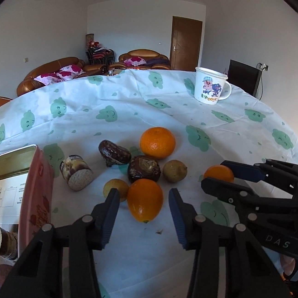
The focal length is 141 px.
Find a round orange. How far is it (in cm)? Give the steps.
Pixel: (157, 142)
Opposite edges: (141, 136), (174, 148)
Span in the image = sqrt((174 - 141)^2 + (148 - 136)^2) = 35 px
Real span: about 4.7 cm
Distance from the camera = focal length * real span / span in the image = 141 * 4.7 / 35 = 18.9 cm
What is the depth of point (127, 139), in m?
0.220
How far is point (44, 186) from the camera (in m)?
0.127
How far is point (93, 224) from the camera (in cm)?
7.2
